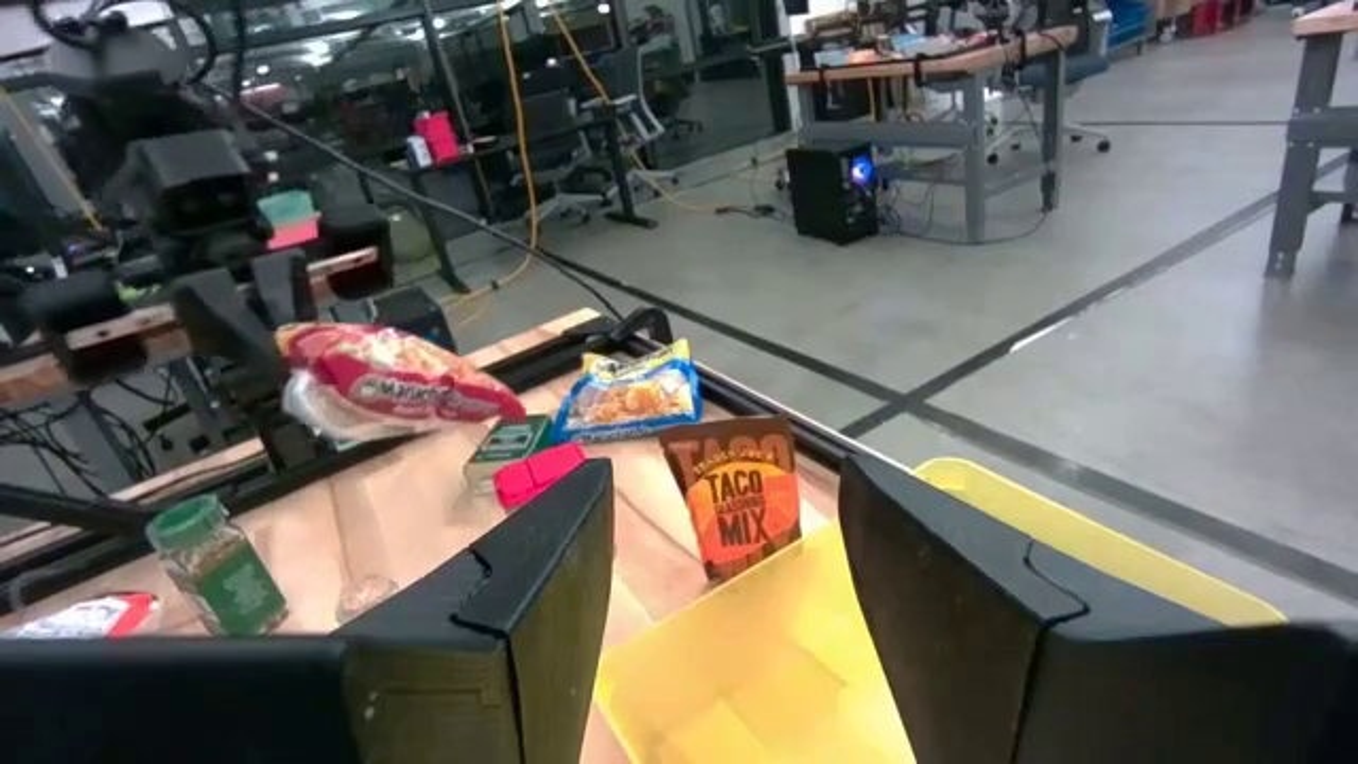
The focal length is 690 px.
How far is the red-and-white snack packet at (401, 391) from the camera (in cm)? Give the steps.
Physical size ≈ 5.4 cm
Edges: (401, 332), (401, 433)
Size in the image = 433 - 332 = 101 px
Depth = focal length · physical size / size in the image = 690 · 5.4 / 101 = 36.9 cm
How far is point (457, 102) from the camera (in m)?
4.148
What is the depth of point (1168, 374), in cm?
203.6
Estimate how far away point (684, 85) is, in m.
5.436
